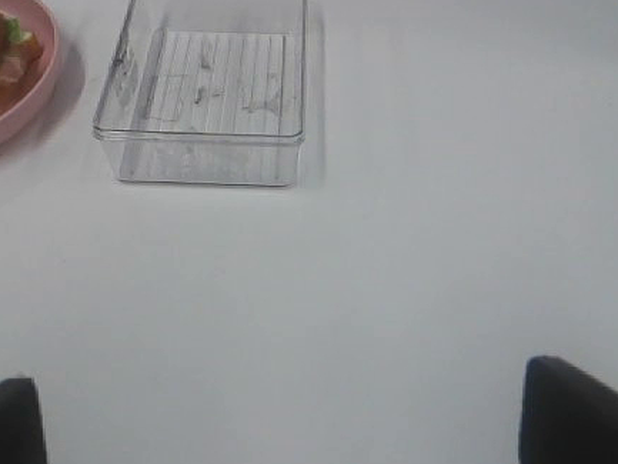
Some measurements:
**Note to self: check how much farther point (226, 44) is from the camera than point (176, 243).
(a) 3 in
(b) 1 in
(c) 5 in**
(c)

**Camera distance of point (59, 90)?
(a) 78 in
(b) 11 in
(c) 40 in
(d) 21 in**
(d)

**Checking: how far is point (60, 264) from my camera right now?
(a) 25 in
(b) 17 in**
(b)

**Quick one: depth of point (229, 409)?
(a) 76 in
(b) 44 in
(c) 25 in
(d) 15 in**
(d)

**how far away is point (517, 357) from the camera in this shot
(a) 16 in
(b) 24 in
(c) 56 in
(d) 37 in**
(a)

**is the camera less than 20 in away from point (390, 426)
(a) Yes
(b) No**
(a)

